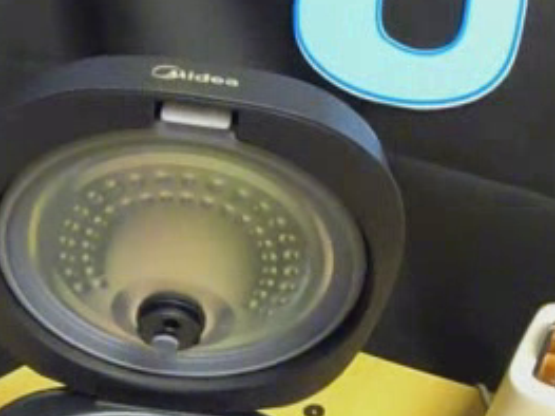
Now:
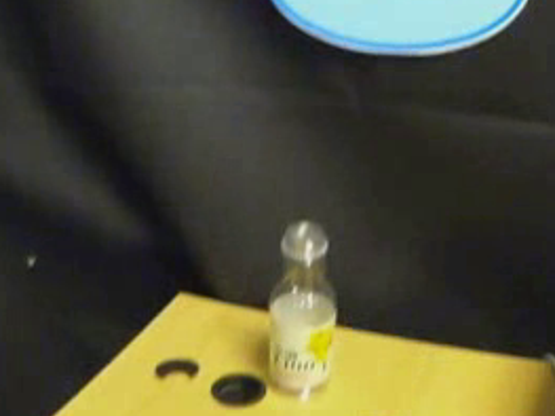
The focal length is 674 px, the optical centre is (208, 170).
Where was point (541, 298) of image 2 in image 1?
[473, 332]
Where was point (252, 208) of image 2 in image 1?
hidden
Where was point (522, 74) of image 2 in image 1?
[490, 138]
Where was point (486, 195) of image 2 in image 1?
[441, 232]
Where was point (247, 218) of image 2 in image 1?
hidden
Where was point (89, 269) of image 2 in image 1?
hidden
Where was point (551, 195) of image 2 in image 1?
[497, 240]
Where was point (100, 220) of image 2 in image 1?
hidden
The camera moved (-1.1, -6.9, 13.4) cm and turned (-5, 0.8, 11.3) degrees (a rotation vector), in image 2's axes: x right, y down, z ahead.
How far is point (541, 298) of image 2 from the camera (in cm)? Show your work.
In image 1: (473, 332)
Lens distortion: too large to triangulate
Estimated depth ~ 67.0 cm
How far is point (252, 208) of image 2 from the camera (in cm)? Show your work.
In image 1: hidden, so can't triangulate
Estimated depth ~ 76.6 cm
